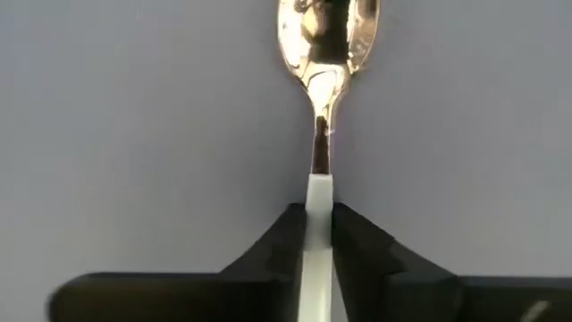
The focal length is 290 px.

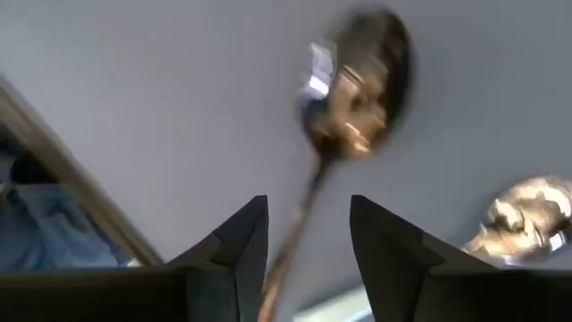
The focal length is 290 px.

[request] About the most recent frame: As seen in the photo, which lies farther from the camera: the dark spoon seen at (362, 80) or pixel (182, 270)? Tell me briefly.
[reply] The dark spoon seen at (362, 80), it's more distant.
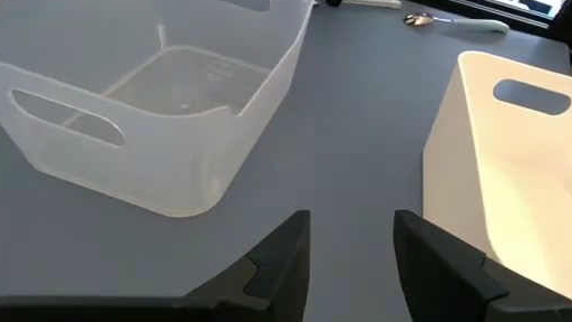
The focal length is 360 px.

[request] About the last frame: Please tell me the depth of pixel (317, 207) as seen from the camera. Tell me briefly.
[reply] Close to 23.0 cm.
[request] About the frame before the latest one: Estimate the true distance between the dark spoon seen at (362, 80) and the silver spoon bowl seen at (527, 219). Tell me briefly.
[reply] Estimated: 9.6 cm.
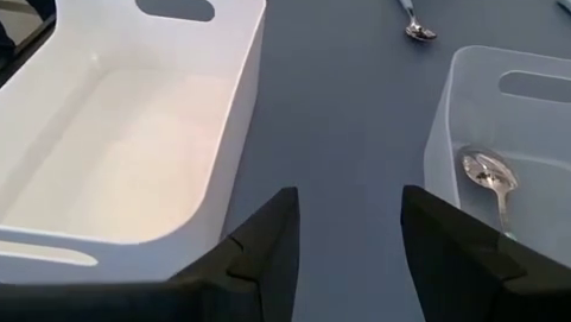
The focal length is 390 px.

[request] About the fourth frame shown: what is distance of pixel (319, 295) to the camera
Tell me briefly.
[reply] Somewhere near 21.5 cm.
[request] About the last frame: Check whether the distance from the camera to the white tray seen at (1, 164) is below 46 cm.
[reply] Yes
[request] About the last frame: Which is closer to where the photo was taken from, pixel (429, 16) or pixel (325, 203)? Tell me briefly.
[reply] That's pixel (325, 203).
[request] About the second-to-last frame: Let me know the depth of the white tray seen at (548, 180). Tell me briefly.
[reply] The camera is 27.2 cm from the white tray seen at (548, 180).
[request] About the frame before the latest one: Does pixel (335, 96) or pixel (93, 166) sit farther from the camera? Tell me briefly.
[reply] Probably pixel (335, 96).
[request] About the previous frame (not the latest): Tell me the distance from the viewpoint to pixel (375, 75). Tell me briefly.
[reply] Around 36.0 cm.
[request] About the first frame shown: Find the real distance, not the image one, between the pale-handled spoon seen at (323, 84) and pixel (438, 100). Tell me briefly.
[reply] Somewhere around 3.5 cm.
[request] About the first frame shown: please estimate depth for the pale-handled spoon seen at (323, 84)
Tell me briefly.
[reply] Looks like 8.5 cm.
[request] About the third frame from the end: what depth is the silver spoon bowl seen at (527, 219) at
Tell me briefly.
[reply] Roughly 12.9 cm.
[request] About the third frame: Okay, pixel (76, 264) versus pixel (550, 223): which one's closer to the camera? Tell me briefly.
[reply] Pixel (76, 264) is the nearer one.
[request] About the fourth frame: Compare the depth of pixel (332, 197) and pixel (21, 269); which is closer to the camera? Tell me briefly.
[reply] Going with pixel (21, 269).
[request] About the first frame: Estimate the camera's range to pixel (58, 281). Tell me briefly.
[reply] Looks like 10.9 cm.
